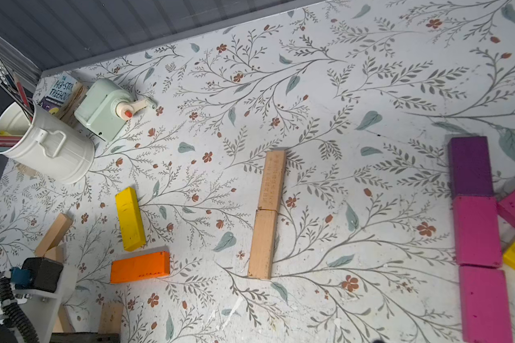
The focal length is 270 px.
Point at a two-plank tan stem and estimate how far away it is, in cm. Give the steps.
Location: (266, 214)
Edge pixels: (258, 279), (277, 149)
Size in pixels = √((277 − 258)² + (279 − 149)²) = 131 px
Actual size ≈ 15.3 cm
Distance from the camera = focal length × actual size / size in pixels = 270 × 15.3 / 131 = 31.5 cm
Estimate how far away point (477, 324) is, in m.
0.229
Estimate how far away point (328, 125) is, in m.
0.354
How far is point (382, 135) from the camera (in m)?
0.323
